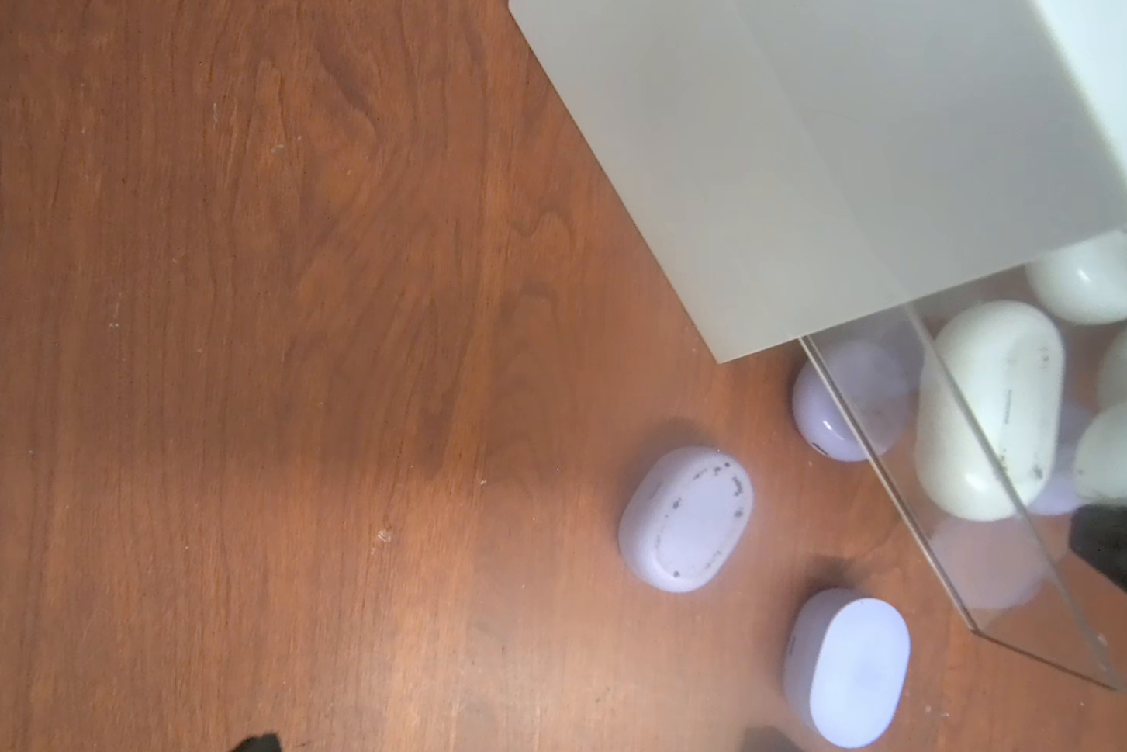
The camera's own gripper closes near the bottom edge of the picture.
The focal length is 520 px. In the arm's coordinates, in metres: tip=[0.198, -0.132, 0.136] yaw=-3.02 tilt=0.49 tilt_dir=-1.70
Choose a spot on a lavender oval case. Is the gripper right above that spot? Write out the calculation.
Lavender oval case: pixel (684, 521)
Spot straight below the gripper: (478, 575)
Error right in the picture ≈ 0.078 m
Error up in the picture ≈ 0.024 m
Picture right, in the arm's axes = (cos(yaw), sin(yaw)) = (cos(-3.02), sin(-3.02)) = (-0.993, -0.121)
Picture up, in the arm's axes = (-sin(yaw), cos(yaw)) = (0.121, -0.993)
Move = error right · picture right + error up · picture up = 0.078 · (-0.993, -0.121) + 0.024 · (0.121, -0.993) = (-0.075, -0.033) m
New position = tip + move = (0.198, -0.132) + (-0.075, -0.033) = (0.123, -0.165) m
Length of the move = √((-0.075)² + (-0.033)²) = 0.082 m
Lined up (within 0.02 m)? 0.082 ≥ 0.02, so no
